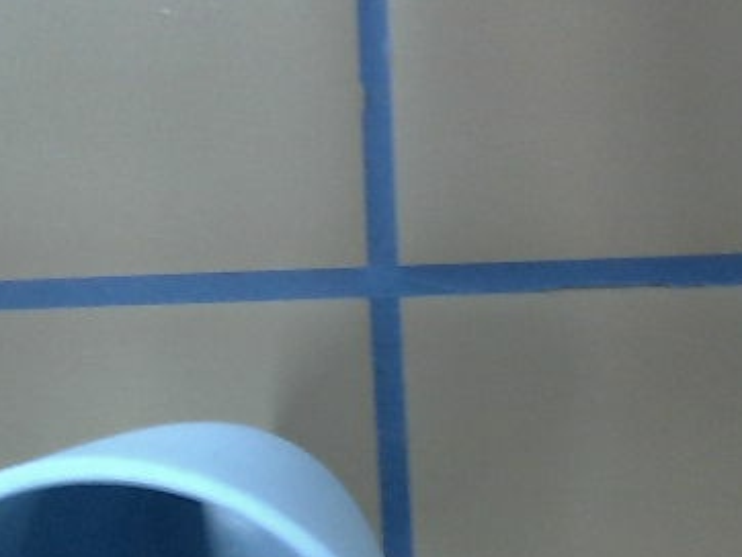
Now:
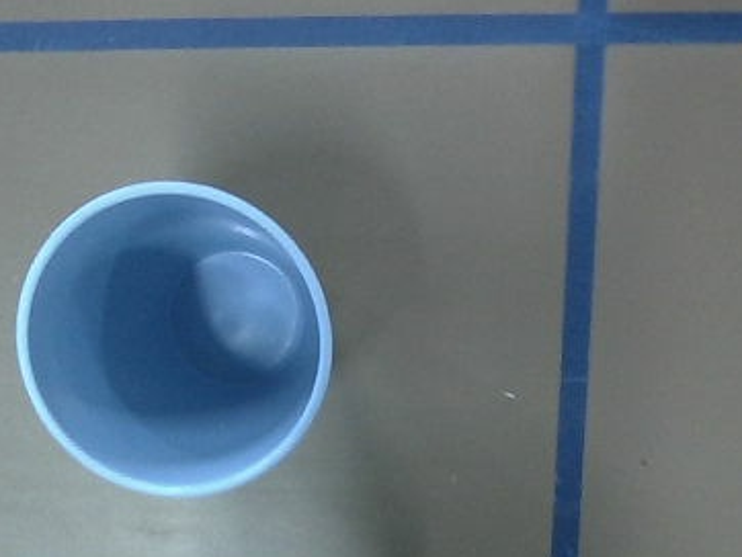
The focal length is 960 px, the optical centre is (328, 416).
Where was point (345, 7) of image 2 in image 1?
[145, 259]
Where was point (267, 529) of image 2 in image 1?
out of view
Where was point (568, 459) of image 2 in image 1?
out of view
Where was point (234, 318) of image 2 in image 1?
out of view
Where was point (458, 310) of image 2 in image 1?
out of view
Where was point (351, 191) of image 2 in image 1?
hidden
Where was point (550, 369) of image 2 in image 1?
out of view
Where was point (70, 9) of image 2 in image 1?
out of view
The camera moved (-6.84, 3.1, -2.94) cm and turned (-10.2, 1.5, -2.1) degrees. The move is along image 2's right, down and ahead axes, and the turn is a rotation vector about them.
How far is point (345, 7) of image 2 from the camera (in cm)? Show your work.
Match in image 1: (145, 259)
Lens distortion: small
Without the rotation = (145, 259) rotated by (10.2, -1.5, 2.1) degrees = (119, 67)
Disparity in x = 119 - 345 = -226 px
Pixels from centre = 119 - 328 = -209 px
Depth = (focal length · move right - pixels from centre · move ahead) / disparity = (960 · (-6.84) - (-209) · (-2.94)) / (-226) = (-6566.4 - 614.46) / (-226) = -7180.86 / (-226) = 31.8 cm
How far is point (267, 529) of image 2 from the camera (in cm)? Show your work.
Match in image 1: out of view, so can't triangulate
Depth ≈ 35.2 cm
